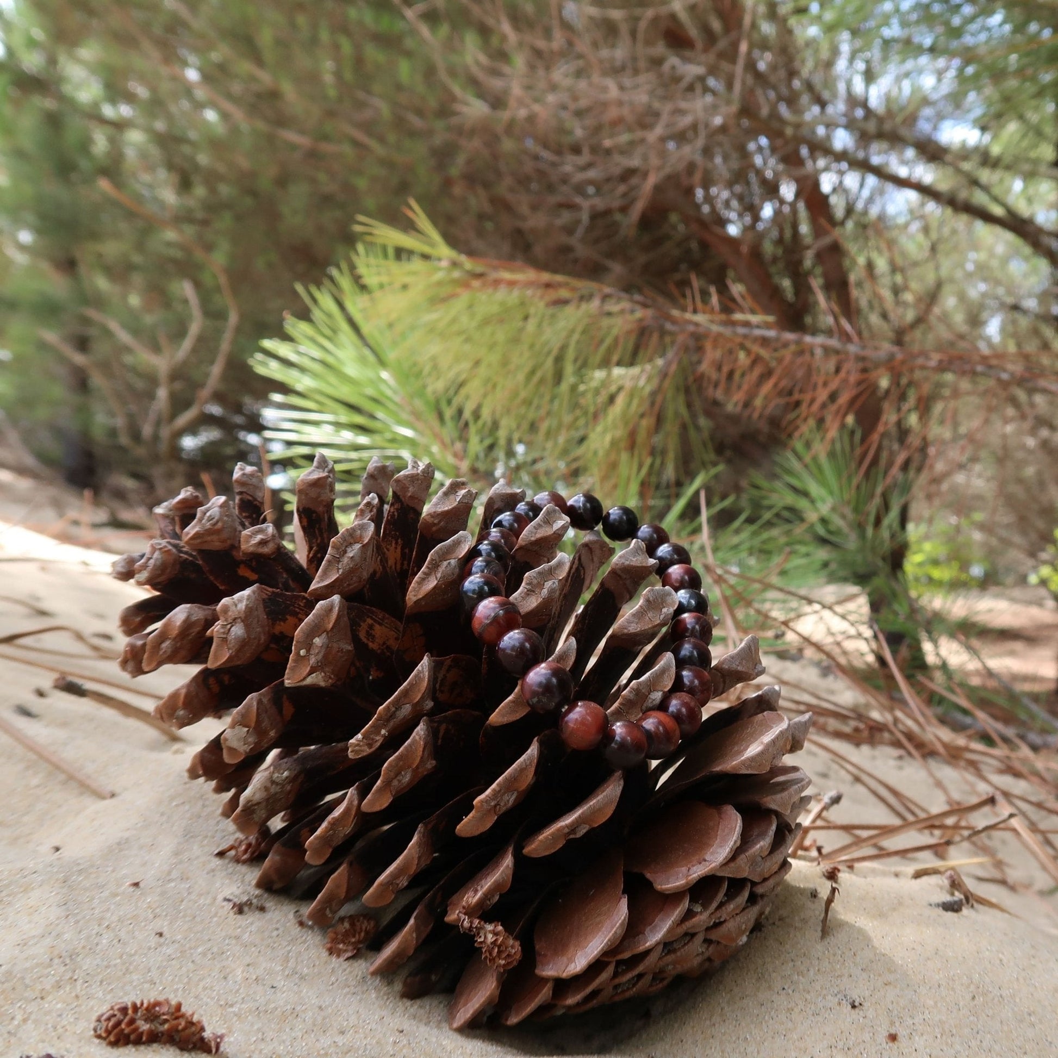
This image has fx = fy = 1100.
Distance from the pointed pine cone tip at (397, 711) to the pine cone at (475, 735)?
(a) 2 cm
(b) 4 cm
(a) 2 cm
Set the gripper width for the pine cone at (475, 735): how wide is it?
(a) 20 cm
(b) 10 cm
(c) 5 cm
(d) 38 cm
(b) 10 cm
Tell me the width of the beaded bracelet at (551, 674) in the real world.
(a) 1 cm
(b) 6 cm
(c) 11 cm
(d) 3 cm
(b) 6 cm
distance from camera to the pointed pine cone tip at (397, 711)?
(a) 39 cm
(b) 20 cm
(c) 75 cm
(b) 20 cm
